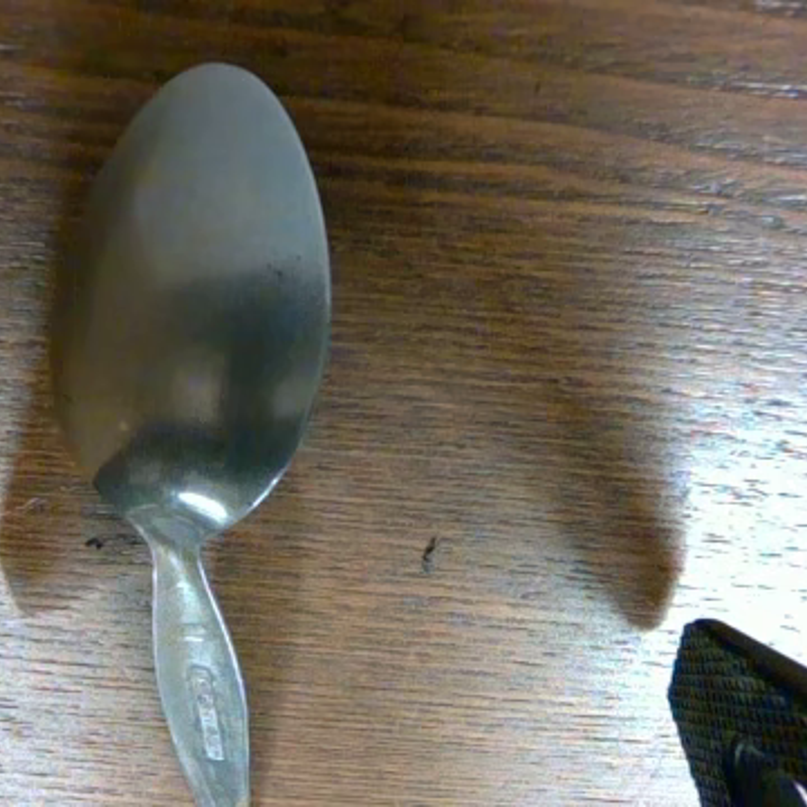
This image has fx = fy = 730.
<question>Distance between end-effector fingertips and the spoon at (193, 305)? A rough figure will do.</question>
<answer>2 inches in a straight line.</answer>
